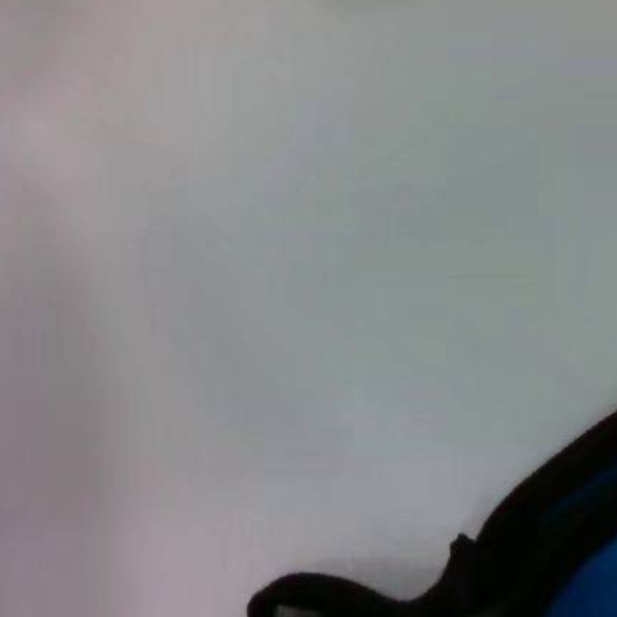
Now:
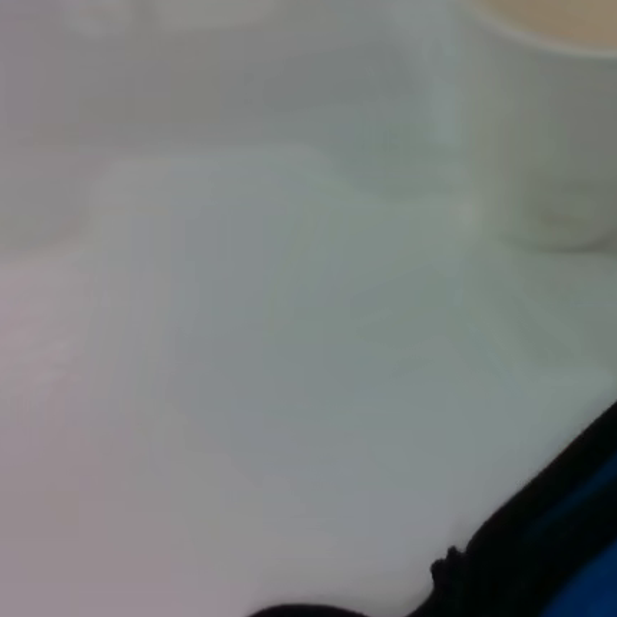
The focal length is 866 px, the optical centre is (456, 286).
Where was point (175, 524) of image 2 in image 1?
[582, 230]
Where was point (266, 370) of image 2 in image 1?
out of view
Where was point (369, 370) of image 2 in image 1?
out of view
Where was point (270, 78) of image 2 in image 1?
out of view
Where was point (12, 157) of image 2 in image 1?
out of view
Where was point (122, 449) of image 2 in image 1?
[529, 161]
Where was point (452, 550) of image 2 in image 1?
moved
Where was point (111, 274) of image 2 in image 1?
out of view
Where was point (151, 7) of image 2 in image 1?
out of view
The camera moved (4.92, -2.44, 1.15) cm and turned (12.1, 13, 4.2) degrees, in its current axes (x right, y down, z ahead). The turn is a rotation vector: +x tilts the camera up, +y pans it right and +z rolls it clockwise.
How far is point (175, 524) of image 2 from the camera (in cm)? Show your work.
Match in image 1: (582, 230)
Lens distortion: small
With the camera's turn undone = (582, 230) rotated by (-12.1, -13, -4.2) degrees = (386, 412)
Disparity in x = 386 − 175 = 211 px
Pixels from centre = 386 − 456 = -70 px
Depth = (focal length × move right − pixels from centre × move ahead) ÷ disparity = (866 × 4.92 − (-70) × 1.15) ÷ 211 = (4260.72 − (-80.5)) ÷ 211 = 4341.22 ÷ 211 = 20.6 cm
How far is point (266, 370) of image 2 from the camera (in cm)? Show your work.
Match in image 1: out of view, so can't triangulate
Depth by eye ≈ 23.1 cm
